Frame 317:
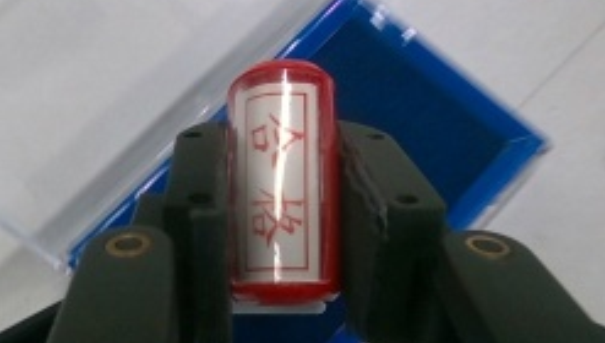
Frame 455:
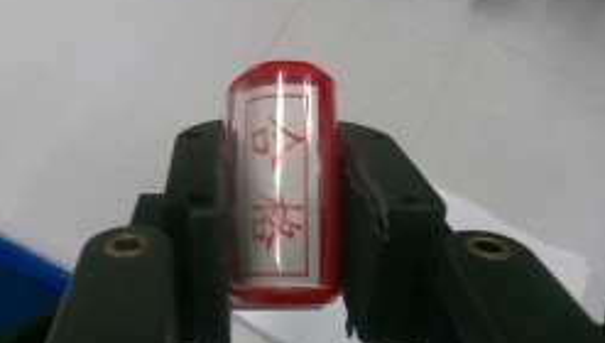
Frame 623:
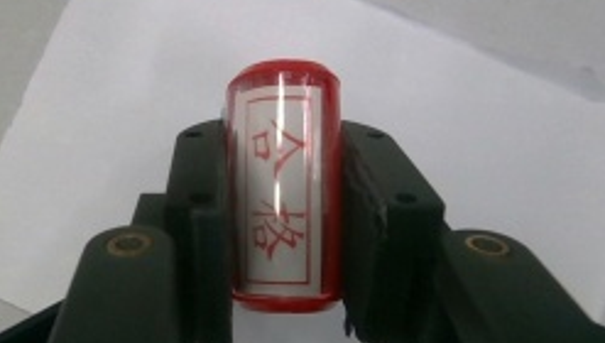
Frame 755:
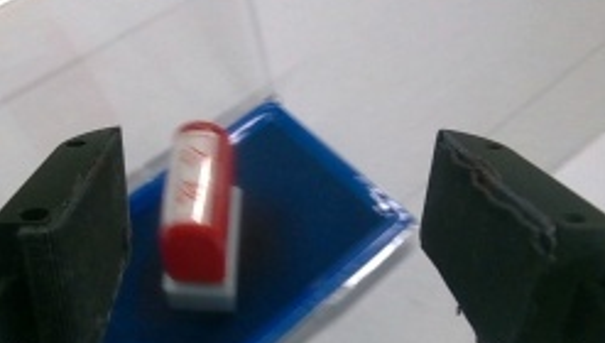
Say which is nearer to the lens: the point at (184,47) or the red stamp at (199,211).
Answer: The red stamp at (199,211) is the nearer one.
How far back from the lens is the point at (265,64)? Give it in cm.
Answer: Depth: 27.8cm.
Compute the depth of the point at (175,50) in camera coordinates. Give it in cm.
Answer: About 27.8cm from the camera.
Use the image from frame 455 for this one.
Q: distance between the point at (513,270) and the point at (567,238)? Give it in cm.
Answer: About 22.0cm apart.
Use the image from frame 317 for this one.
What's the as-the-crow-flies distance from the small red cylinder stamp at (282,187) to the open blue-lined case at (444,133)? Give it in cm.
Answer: Roughly 9.1cm.
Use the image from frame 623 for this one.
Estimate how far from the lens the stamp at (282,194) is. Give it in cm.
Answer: Looks like 10.0cm.
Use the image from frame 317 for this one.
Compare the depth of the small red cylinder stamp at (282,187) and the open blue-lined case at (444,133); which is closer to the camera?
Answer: The small red cylinder stamp, I think.
